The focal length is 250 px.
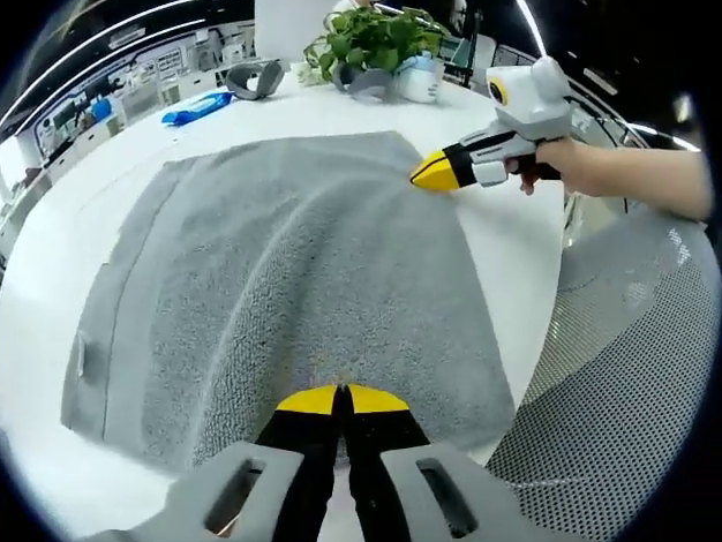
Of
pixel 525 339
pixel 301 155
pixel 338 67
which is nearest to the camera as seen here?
pixel 525 339

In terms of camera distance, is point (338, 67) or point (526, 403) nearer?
point (526, 403)

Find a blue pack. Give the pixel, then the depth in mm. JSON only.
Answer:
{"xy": [200, 106], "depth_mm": 387}

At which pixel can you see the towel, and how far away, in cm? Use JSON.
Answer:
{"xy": [302, 283], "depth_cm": 14.6}

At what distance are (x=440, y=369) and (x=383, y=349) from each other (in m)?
0.035

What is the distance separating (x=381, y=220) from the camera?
198 millimetres

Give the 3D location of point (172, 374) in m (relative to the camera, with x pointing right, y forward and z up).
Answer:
(-0.111, 0.103, -0.061)

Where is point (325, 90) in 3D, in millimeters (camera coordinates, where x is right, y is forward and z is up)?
(-89, 527, 492)

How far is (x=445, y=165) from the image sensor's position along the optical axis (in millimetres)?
210

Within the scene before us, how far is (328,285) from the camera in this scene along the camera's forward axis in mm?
151

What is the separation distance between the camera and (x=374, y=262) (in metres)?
0.169

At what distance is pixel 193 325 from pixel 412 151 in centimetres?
31.2

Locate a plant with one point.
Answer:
(377, 40)

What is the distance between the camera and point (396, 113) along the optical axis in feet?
1.386

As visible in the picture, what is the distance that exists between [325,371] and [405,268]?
0.293 feet

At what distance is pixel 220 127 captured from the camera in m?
0.335

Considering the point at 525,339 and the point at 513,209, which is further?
the point at 513,209

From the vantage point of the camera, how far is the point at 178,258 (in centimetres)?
15.2

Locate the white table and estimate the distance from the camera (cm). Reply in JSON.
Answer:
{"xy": [510, 248], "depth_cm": 20.9}

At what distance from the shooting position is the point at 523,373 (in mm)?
134

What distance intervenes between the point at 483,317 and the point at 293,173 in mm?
216
